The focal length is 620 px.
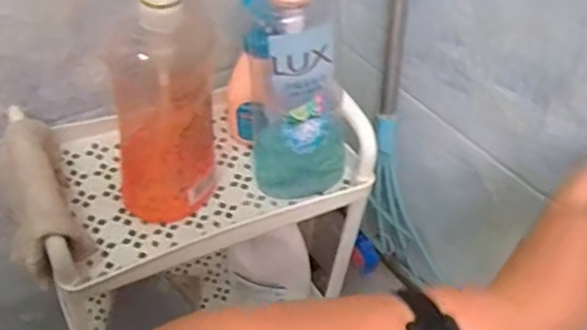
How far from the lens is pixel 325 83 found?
0.545m

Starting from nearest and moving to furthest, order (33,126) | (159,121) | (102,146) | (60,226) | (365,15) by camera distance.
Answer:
1. (60,226)
2. (33,126)
3. (159,121)
4. (102,146)
5. (365,15)

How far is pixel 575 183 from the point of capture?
48.6 cm

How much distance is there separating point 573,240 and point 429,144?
29.9cm

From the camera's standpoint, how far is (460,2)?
0.625 m

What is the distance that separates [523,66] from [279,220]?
0.849 feet

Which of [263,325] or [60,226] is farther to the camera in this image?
[60,226]

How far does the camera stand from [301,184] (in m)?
0.630

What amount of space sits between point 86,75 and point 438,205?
432 mm

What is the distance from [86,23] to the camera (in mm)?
605

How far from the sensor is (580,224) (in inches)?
17.89

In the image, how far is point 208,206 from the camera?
1.998 ft

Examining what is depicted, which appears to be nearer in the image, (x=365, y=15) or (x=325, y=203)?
(x=325, y=203)

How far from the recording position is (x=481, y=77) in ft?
2.067

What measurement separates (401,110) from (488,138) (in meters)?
0.112

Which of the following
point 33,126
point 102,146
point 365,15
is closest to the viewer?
point 33,126

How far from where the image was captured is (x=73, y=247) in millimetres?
486

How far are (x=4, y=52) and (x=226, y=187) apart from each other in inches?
9.95

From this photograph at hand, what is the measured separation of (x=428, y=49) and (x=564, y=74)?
17.0cm

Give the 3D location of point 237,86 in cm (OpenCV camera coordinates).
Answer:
(-5.9, -8.0, 64.2)

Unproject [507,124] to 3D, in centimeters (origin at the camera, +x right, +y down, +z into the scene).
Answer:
(20.5, -3.8, 62.4)

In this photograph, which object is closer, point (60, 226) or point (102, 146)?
point (60, 226)

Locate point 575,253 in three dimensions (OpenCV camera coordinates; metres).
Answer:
(0.196, 0.063, 0.452)
